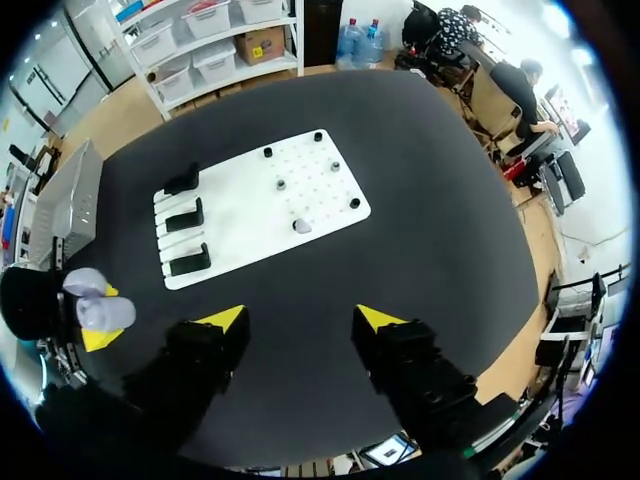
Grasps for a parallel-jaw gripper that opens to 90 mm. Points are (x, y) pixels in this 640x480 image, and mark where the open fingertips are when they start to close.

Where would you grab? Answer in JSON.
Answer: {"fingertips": [[288, 232], [320, 232]]}

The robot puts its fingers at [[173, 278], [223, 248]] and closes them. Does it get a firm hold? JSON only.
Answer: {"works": true}

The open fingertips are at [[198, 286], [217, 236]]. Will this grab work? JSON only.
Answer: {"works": true}

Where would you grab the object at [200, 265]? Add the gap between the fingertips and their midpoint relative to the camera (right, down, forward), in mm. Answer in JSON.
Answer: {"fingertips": [[192, 248], [200, 280]], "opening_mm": 43, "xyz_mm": [-140, 39, 239]}

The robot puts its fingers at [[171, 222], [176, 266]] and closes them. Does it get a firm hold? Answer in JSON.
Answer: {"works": false, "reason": "blocked"}

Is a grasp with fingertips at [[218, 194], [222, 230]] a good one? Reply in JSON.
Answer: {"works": false, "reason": "slips"}

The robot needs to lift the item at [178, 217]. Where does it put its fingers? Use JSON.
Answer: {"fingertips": [[188, 208], [193, 236]]}

